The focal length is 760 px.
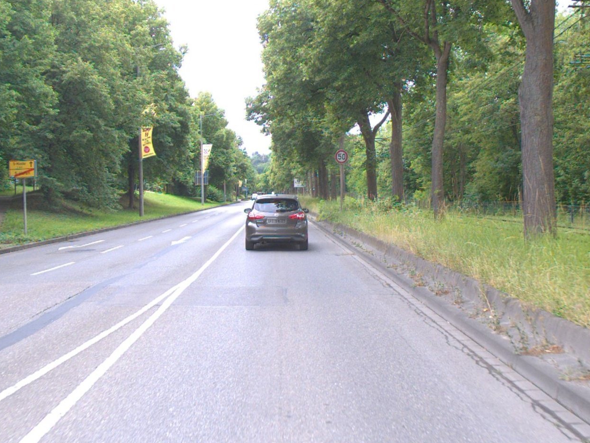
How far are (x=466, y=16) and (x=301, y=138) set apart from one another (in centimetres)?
4568

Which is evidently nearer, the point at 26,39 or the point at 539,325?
the point at 539,325

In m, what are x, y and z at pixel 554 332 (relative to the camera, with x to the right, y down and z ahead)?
(2.45, 0.99, 7.23)

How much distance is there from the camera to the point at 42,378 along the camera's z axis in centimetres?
640

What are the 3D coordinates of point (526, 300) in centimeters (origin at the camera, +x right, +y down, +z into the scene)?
(251, 81, 827)

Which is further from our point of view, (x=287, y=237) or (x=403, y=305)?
(x=287, y=237)

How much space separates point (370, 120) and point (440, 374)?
1239 inches

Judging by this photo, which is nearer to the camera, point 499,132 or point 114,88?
point 114,88

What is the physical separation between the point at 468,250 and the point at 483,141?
58.3 m

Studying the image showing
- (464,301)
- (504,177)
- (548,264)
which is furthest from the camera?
(504,177)

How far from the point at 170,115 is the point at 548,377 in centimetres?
5328

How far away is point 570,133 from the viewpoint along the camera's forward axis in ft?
150

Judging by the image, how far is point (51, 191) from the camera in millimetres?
44290

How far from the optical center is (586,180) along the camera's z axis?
44680 mm

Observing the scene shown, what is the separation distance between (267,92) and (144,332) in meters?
31.2

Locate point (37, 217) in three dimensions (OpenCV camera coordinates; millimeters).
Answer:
(-13046, -200, 38711)

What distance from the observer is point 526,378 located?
6.52m

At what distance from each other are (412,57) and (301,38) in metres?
4.13

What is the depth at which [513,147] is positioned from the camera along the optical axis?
57.9 metres

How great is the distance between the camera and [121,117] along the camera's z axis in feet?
144

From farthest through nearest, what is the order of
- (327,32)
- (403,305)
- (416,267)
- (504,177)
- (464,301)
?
(504,177)
(327,32)
(416,267)
(403,305)
(464,301)

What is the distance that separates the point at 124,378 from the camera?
656cm

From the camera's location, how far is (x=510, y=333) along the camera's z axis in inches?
308
